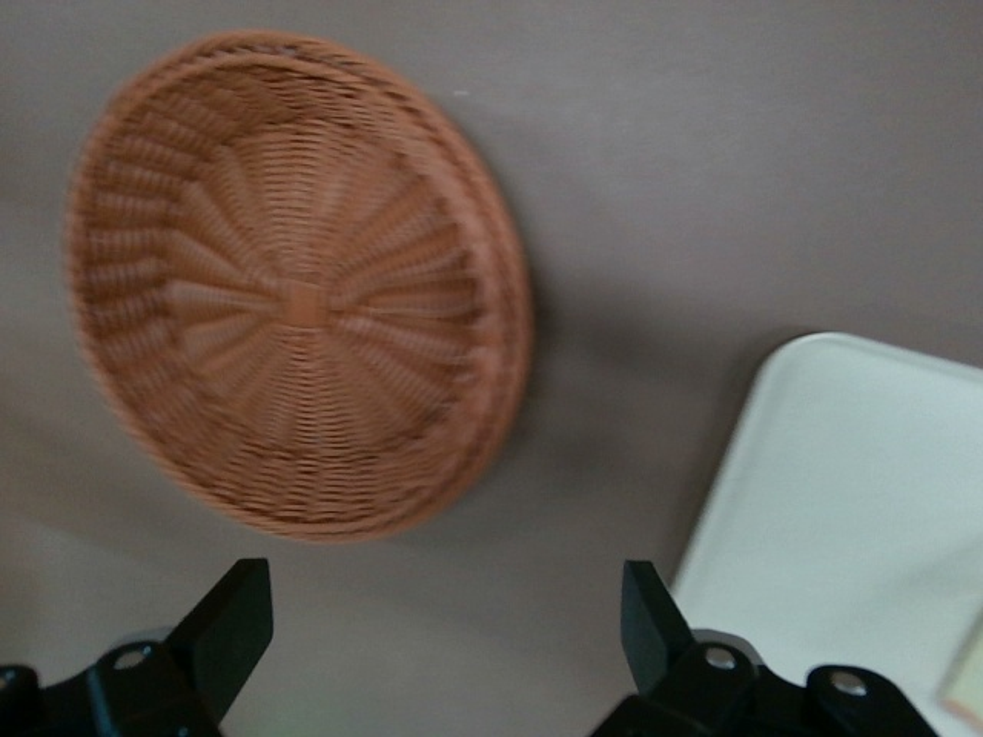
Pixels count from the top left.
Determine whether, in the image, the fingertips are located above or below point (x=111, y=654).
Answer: above
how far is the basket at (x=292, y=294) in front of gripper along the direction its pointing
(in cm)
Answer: 23
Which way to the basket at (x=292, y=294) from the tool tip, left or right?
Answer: left
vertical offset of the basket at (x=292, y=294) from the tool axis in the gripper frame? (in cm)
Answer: 7 up
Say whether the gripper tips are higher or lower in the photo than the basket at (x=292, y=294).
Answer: lower
